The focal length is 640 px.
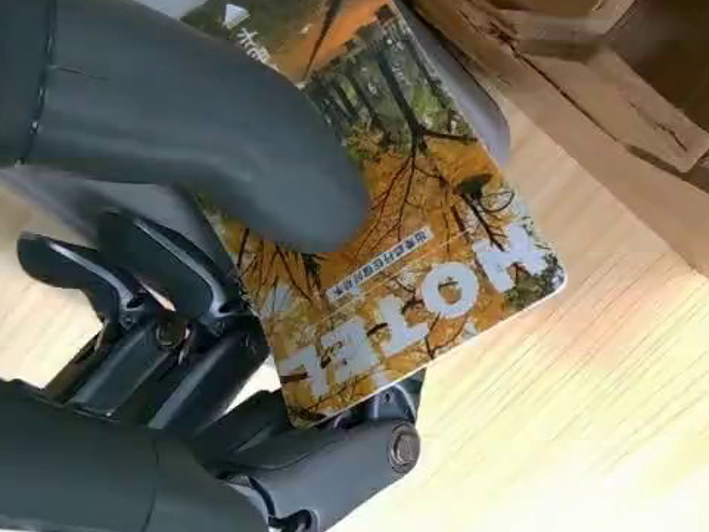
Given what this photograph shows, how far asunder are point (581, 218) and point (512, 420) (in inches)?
2.92

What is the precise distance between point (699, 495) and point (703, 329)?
0.289ft

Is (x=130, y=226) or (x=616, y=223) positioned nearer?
(x=130, y=226)

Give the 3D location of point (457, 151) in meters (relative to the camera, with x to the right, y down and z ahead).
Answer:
(0.019, -0.021, 0.117)

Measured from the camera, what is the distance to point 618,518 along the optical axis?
0.26 meters

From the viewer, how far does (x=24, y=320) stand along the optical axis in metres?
0.17

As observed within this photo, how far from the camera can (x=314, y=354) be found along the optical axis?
0.12 metres

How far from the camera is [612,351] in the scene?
0.21 metres

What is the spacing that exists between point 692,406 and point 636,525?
6.2 cm

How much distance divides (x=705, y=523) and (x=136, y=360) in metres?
0.26

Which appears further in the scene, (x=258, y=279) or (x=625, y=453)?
(x=625, y=453)

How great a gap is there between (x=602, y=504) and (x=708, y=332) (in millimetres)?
82

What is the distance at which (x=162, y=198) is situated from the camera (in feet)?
0.47

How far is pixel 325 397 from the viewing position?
4.81 inches

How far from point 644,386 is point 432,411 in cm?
8.0

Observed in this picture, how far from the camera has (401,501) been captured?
0.733 feet

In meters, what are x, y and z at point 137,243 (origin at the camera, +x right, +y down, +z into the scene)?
(-0.047, -0.005, 0.140)

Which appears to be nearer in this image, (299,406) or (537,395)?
(299,406)

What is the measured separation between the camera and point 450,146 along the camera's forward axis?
0.387ft

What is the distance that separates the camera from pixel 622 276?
20.2 centimetres

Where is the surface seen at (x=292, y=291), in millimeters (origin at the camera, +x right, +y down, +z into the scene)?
(-12, 5, 128)
